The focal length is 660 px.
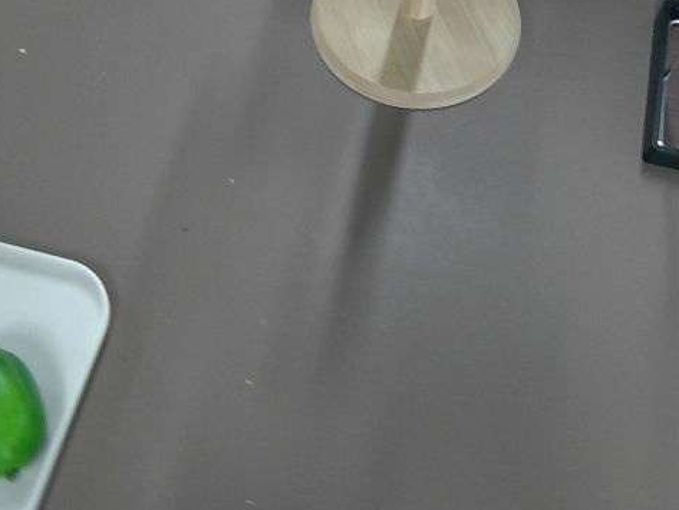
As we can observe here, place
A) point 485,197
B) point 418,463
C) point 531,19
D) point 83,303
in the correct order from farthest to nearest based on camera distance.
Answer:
1. point 531,19
2. point 485,197
3. point 83,303
4. point 418,463

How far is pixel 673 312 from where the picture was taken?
395mm

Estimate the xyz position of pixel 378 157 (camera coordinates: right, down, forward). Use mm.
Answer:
(26, -64, 436)

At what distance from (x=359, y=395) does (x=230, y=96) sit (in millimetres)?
220

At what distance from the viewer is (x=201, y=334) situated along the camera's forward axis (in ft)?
1.291

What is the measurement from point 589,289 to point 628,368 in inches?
2.02

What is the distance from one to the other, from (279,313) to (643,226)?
0.236 m

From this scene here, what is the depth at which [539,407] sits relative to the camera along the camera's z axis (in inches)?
14.78

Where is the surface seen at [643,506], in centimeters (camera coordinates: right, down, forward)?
(16.5, 13.7, 35.5)

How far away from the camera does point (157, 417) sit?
37.6 centimetres

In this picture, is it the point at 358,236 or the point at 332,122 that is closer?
the point at 358,236

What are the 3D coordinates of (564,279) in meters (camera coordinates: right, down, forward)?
(0.138, 0.015, 0.403)

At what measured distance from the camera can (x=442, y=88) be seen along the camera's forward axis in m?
0.443

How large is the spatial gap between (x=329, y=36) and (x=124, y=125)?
0.496ft

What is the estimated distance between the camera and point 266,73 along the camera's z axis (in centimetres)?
46.1

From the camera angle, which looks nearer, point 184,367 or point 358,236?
point 184,367

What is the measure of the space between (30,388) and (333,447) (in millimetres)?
162

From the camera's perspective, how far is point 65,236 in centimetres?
41.7

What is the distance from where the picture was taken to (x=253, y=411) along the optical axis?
0.377 m

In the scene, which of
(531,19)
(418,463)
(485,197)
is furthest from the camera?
(531,19)

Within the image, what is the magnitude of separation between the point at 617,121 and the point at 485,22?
4.50 inches

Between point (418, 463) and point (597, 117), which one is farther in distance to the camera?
point (597, 117)

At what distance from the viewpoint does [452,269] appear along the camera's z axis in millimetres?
406
